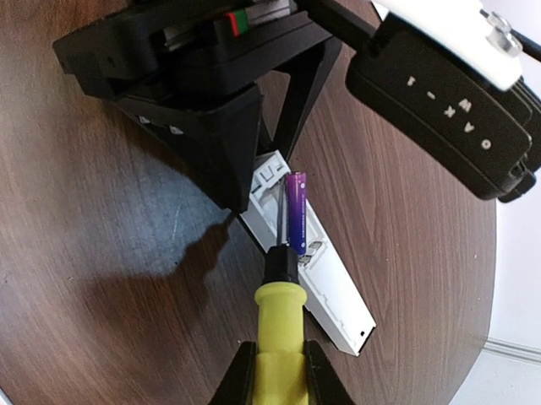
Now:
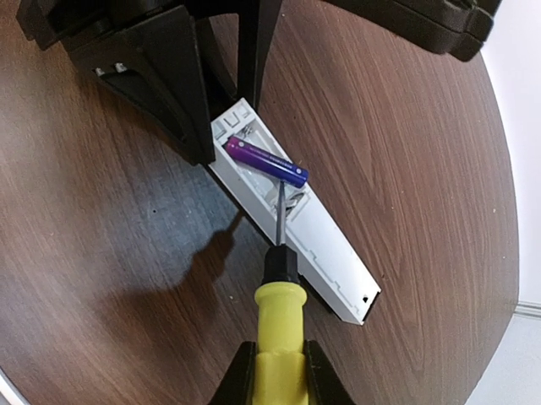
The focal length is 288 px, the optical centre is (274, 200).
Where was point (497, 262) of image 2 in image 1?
[472, 304]
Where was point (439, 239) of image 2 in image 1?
[424, 285]
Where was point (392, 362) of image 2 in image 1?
[369, 395]
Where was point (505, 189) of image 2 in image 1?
[488, 235]
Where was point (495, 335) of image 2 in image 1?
[463, 369]
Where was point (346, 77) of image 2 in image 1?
[363, 133]
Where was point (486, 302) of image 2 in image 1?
[458, 340]
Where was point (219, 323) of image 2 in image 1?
[225, 363]
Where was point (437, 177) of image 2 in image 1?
[429, 229]
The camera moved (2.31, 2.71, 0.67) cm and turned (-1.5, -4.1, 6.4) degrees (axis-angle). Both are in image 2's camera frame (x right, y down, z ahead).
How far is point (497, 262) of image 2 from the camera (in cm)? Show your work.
Match in image 1: (472, 304)
Lens distortion: too large to triangulate
Depth ≈ 36.9 cm
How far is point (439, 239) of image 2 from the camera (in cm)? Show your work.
Match in image 1: (424, 285)
Lens distortion: too large to triangulate
Depth ≈ 25.8 cm
